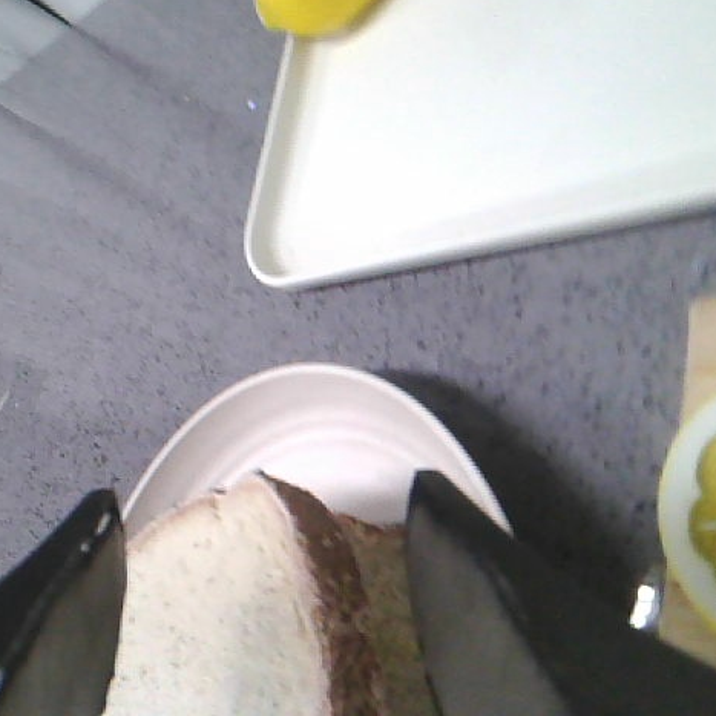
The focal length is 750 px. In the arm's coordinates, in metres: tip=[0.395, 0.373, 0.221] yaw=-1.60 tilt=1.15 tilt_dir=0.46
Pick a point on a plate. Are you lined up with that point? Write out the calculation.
Plate: at (330, 428)
Where the gripper would land if lowered vertically: (613, 636)
Error right in the picture ≈ -0.068 m
Error up in the picture ≈ 0.073 m
Picture right, in the arm's axes = (cos(yaw), sin(yaw)) = (cos(-1.60), sin(-1.60)) = (-0.029, -1.000)
Picture up, in the arm's axes = (-sin(yaw), cos(yaw)) = (1.000, -0.029)
Move = error right × picture right + error up × picture up = -0.068 × (-0.029, -1.000) + 0.073 × (1.000, -0.029) = (0.075, 0.066) m
New position = tip + move = (0.395, 0.373) + (0.075, 0.066) = (0.470, 0.439) m
Distance to move = √(0.075² + 0.066²) = 0.100 m
Lined up (within 0.02 m)? 0.100 ≥ 0.02, so no
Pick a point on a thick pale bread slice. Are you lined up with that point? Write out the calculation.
Thick pale bread slice: at (246, 617)
Where the gripper would land if lowered vertically: (613, 636)
Error right in the picture ≈ -0.052 m
Error up in the picture ≈ 0.002 m
Picture right, in the arm's axes = (cos(yaw), sin(yaw)) = (cos(-1.60), sin(-1.60)) = (-0.029, -1.000)
Picture up, in the arm's axes = (-sin(yaw), cos(yaw)) = (1.000, -0.029)
Move = error right × picture right + error up × picture up = -0.052 × (-0.029, -1.000) + 0.002 × (1.000, -0.029) = (0.004, 0.052) m
New position = tip + move = (0.395, 0.373) + (0.004, 0.052) = (0.399, 0.425) m
Distance to move = √(0.004² + 0.052²) = 0.052 m
Lined up (within 0.02 m)? 0.052 ≥ 0.02, so no
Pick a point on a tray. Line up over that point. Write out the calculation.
Tray: at (486, 117)
Where the gripper would land if lowered vertically: (613, 636)
Error right in the picture ≈ 0.004 m
Error up in the picture ≈ 0.169 m
Picture right, in the arm's axes = (cos(yaw), sin(yaw)) = (cos(-1.60), sin(-1.60)) = (-0.029, -1.000)
Picture up, in the arm's axes = (-sin(yaw), cos(yaw)) = (1.000, -0.029)
Move = error right × picture right + error up × picture up = 0.004 × (-0.029, -1.000) + 0.169 × (1.000, -0.029) = (0.169, -0.009) m
New position = tip + move = (0.395, 0.373) + (0.169, -0.009) = (0.564, 0.364) m
Distance to move = √(0.169² + (-0.009)²) = 0.169 m
Lined up before moving (within 0.02 m)? 0.169 ≥ 0.02, so no
